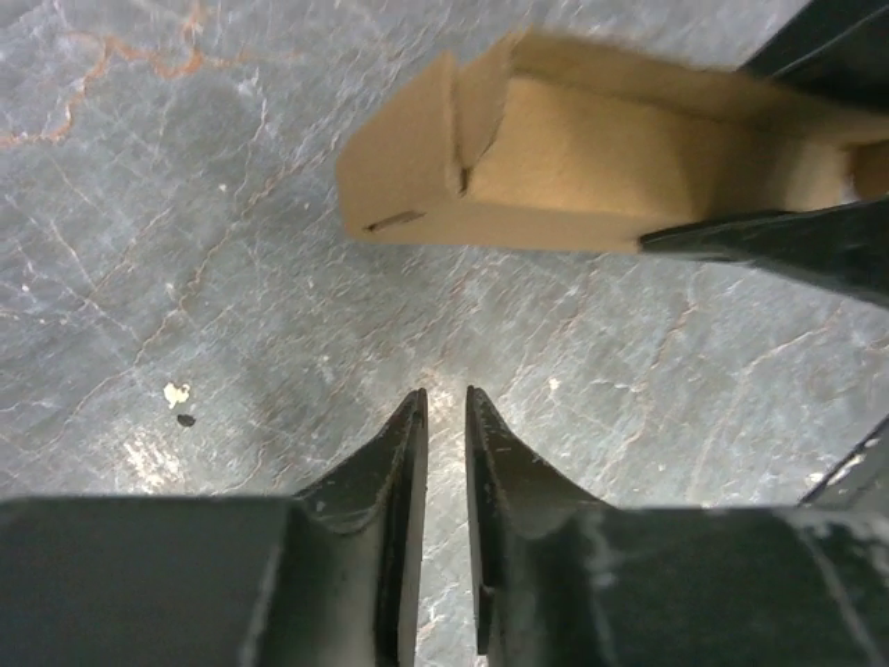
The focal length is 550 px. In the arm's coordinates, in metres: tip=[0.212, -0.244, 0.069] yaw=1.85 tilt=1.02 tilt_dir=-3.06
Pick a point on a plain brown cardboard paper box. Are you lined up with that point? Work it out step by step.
Plain brown cardboard paper box: at (563, 142)
Spot straight below the gripper: (396, 404)
Error right in the image ≈ 0.010 m
Error up in the image ≈ 0.054 m
Image right, in the arm's axes = (cos(yaw), sin(yaw)) = (cos(1.85), sin(1.85)) = (-0.276, 0.961)
Image up, in the arm's axes = (-sin(yaw), cos(yaw)) = (-0.961, -0.276)
Move = error right * image right + error up * image up = 0.010 * (-0.276, 0.961) + 0.054 * (-0.961, -0.276) = (-0.055, -0.005) m
Goal = tip + move = (0.212, -0.244) + (-0.055, -0.005) = (0.157, -0.249) m
Length of the move = sqrt((-0.055)^2 + (-0.005)^2) = 0.055 m
Lined up (within 0.02 m)? 0.055 >= 0.02, so no
